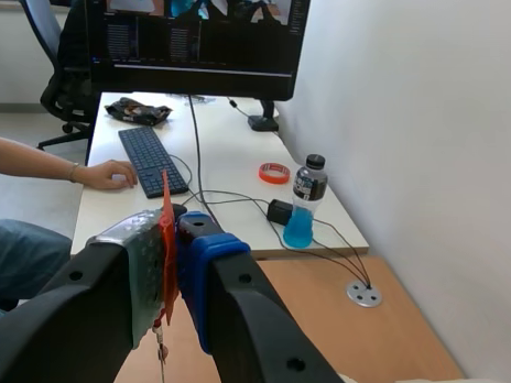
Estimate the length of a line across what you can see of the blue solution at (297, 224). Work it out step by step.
Actual size ≈ 9.5 cm
Opposite edges: (297, 207), (297, 247)
Apparent size = 247 − 207 = 40 px
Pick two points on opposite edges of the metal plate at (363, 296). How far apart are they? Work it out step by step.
Actual size ≈ 7.3 cm
Opposite edges: (347, 288), (381, 300)
Apparent size = √((381 − 347)² + (300 − 288)²) = 36 px
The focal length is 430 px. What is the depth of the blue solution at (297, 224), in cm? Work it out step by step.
Depth = focal length × actual size / apparent size = 430 × 9.5 / 40 = 102.1 cm
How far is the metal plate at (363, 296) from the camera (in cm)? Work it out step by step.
Depth = focal length × actual size / apparent size = 430 × 7.3 / 36 = 87.2 cm
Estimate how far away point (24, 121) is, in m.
3.105
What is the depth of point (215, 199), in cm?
114.9
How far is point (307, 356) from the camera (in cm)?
6.7
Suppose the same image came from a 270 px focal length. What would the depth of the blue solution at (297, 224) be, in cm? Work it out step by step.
Depth = focal length × actual size / apparent size = 270 × 9.5 / 40 = 64.1 cm
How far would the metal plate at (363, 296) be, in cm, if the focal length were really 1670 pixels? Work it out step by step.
Depth = focal length × actual size / apparent size = 1670 × 7.3 / 36 = 338.6 cm
